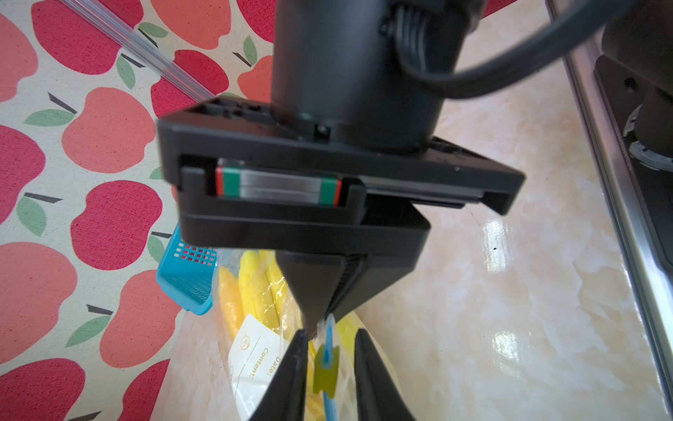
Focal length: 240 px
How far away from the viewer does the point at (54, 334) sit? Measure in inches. Roughly 16.9in.
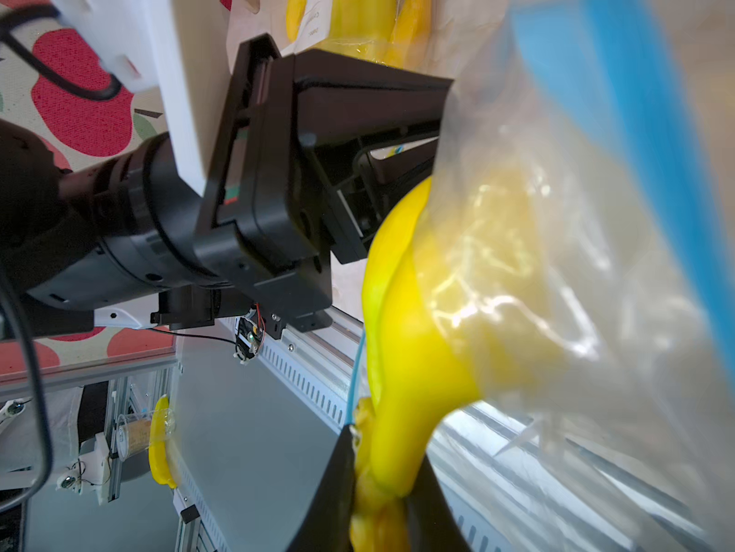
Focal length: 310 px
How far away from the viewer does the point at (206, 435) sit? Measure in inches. Roughly 25.0in.
